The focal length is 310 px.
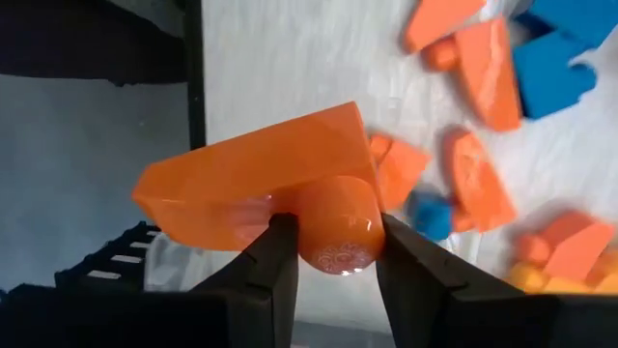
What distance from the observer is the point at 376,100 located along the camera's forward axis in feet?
1.02

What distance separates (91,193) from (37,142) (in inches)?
11.71

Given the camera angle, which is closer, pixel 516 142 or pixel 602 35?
pixel 602 35

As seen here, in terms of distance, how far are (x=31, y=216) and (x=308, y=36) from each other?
1.71 meters

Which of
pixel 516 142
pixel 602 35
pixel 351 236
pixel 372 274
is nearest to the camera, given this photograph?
pixel 351 236

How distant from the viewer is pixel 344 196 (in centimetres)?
9.1

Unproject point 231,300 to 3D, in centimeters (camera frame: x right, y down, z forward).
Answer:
(-0.8, 1.4, 3.5)

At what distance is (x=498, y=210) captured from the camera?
29.6 centimetres

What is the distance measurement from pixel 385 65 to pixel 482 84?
87 mm

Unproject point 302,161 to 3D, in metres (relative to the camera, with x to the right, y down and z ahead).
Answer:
(-0.002, -0.004, 0.103)

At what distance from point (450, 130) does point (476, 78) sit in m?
0.06

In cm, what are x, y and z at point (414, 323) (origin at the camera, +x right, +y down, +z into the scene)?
(2.6, 3.6, 7.5)

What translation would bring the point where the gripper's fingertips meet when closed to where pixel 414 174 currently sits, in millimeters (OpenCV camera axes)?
(92, -18, 189)

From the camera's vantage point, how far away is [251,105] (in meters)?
0.34

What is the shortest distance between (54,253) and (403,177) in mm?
1776

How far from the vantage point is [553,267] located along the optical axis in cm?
30.4

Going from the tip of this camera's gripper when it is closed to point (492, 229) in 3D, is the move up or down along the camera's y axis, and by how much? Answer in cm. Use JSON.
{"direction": "down", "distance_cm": 3.5}

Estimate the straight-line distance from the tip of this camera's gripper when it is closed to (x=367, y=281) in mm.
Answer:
290

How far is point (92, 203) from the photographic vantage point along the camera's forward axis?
4.441 ft

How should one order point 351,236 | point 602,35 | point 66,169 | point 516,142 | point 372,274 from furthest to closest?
point 66,169
point 372,274
point 516,142
point 602,35
point 351,236

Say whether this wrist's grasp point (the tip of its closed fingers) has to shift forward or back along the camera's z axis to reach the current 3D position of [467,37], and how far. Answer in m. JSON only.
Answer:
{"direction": "forward", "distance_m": 0.148}

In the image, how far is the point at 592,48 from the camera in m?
0.25

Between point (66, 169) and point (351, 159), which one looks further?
point (66, 169)

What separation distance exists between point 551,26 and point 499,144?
106mm

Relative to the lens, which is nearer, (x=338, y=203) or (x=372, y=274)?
(x=338, y=203)

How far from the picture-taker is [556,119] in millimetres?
294

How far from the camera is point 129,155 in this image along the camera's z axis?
126.3 centimetres
